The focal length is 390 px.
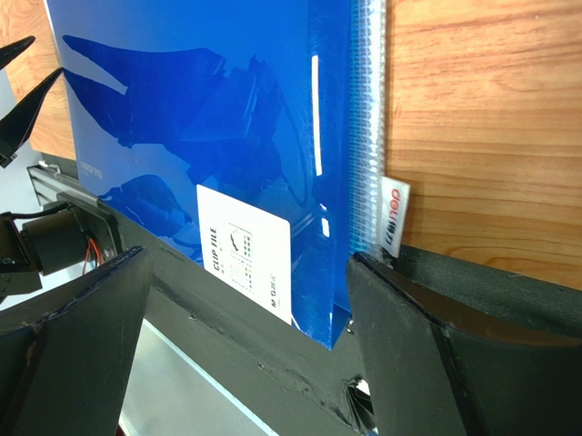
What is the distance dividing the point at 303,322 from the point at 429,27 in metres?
0.130

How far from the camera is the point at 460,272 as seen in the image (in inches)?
5.35

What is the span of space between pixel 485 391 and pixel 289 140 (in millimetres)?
116

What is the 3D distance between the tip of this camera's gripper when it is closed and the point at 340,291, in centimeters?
4.4

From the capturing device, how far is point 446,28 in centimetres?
10.8

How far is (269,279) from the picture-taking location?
7.67 inches

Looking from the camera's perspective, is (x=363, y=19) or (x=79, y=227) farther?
(x=79, y=227)

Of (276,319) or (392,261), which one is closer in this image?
(392,261)

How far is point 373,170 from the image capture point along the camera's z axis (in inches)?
5.37

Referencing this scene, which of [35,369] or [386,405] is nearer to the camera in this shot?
[35,369]

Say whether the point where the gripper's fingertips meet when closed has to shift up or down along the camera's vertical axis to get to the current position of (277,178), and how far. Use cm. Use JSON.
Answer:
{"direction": "up", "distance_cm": 3.4}

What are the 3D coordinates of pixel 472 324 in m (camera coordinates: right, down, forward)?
(0.036, 0.021, 0.082)

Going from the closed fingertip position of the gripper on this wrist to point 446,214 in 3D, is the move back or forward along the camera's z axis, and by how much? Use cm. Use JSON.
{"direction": "back", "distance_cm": 2.2}

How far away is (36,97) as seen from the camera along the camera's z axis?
0.994 feet

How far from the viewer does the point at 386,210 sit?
139mm

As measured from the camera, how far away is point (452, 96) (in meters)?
0.113

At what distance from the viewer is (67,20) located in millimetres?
281

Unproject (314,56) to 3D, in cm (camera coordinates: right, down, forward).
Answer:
(0.8, -5.7, 13.8)

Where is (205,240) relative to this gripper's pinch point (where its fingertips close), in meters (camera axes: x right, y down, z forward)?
(-0.034, -0.003, 0.078)

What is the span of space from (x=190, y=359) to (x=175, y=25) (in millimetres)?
264

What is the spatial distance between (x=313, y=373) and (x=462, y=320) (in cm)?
13.9

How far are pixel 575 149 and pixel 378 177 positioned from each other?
5.3cm

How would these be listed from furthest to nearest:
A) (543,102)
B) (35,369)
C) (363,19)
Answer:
1. (363,19)
2. (543,102)
3. (35,369)

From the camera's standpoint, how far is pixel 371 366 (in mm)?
122

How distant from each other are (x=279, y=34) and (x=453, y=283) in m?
0.109

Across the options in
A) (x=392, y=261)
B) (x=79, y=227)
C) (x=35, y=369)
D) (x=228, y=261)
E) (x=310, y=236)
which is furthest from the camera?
(x=79, y=227)

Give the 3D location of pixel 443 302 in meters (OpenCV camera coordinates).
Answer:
(0.036, 0.020, 0.098)
